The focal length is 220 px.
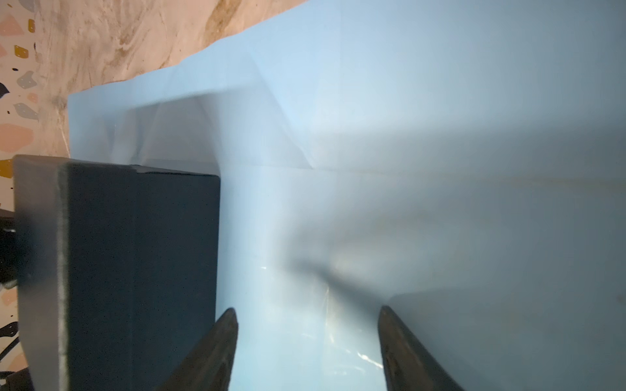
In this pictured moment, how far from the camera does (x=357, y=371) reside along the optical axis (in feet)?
0.338

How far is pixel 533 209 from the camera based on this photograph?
7.0 centimetres

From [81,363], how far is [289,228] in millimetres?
104

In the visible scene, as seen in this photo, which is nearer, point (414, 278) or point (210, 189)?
point (414, 278)

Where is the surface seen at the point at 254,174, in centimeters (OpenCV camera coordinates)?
(-3.3, -1.1, 13.2)

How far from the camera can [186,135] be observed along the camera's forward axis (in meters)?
0.170

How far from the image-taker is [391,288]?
3.68 inches

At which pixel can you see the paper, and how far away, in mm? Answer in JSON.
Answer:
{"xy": [406, 135], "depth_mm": 88}

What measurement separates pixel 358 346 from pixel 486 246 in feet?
0.223

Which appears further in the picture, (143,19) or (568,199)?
(143,19)

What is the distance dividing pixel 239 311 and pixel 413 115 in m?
0.146

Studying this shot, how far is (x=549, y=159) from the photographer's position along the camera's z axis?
2.65 inches

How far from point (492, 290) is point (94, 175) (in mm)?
160

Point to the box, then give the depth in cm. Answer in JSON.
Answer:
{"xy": [135, 270], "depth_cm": 10.9}

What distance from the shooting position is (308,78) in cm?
11.0

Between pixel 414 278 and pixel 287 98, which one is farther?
pixel 287 98

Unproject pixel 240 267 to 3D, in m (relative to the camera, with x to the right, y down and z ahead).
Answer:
(-0.044, 0.045, 0.143)

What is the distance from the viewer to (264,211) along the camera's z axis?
129 millimetres

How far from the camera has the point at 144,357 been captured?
0.116 metres
